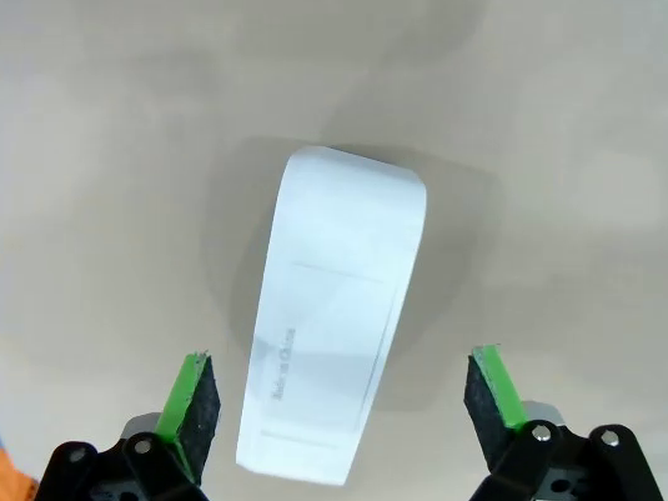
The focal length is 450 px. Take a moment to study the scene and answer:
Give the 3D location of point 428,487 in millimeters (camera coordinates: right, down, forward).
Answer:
(62, 156, 265)

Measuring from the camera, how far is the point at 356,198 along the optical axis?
0.147 metres

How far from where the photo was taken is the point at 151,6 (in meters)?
0.189

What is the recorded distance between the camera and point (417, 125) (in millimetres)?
200

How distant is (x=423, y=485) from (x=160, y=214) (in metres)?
0.230

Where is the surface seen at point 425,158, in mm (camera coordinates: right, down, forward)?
(42, -43, 204)

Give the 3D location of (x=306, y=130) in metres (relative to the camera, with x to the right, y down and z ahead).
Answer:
(-0.013, -0.055, 0.203)

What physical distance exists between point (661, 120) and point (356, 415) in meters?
0.211

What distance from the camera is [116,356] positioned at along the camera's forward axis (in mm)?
249

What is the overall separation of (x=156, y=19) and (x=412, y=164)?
145 millimetres

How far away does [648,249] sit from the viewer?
0.209 metres

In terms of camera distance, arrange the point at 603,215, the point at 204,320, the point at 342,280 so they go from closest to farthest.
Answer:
the point at 342,280 < the point at 603,215 < the point at 204,320

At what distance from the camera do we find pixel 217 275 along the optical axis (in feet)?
0.748

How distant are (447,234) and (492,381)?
0.102 meters

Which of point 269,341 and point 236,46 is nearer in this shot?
point 269,341

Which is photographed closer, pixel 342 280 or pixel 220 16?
pixel 342 280

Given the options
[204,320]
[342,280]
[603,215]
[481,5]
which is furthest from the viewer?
[204,320]

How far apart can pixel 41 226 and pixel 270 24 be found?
173 mm

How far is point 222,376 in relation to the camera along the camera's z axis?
9.75 inches

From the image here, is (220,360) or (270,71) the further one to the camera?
(220,360)

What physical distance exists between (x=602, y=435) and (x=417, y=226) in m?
0.086

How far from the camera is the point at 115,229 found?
0.737 feet

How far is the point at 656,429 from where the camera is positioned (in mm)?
246
